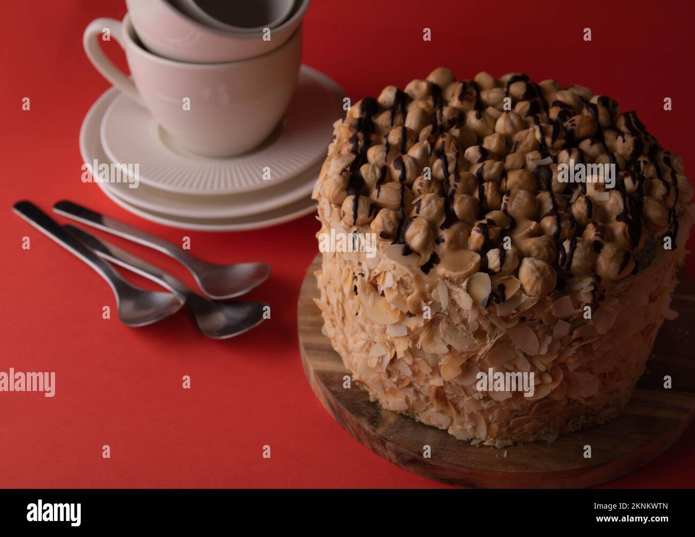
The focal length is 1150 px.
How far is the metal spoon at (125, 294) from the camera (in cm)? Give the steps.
Edges: (12, 208), (176, 312)
True size parallel to the image plane ≈ 9.9 cm
Size in the image = sqrt((176 - 12)^2 + (312 - 208)^2) = 194 px
Depth = focal length * true size / size in the image = 1150 * 9.9 / 194 = 58.7 cm
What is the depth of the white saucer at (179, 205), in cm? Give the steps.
Edges: (79, 131), (312, 211)
True size parallel to the image plane ≈ 13.2 cm
Size in the image = sqrt((312 - 79)^2 + (211 - 131)^2) = 246 px
Depth = focal length * true size / size in the image = 1150 * 13.2 / 246 = 61.7 cm
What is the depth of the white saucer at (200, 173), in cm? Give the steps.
Edges: (101, 144), (342, 114)
True size parallel to the image plane ≈ 13.6 cm
Size in the image = sqrt((342 - 101)^2 + (144 - 114)^2) = 243 px
Depth = focal length * true size / size in the image = 1150 * 13.6 / 243 = 64.4 cm
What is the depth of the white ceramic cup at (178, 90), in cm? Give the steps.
Edges: (85, 53), (299, 71)
True size parallel to the image plane ≈ 11.6 cm
Size in the image = sqrt((299 - 85)^2 + (71 - 53)^2) = 215 px
Depth = focal length * true size / size in the image = 1150 * 11.6 / 215 = 62.0 cm
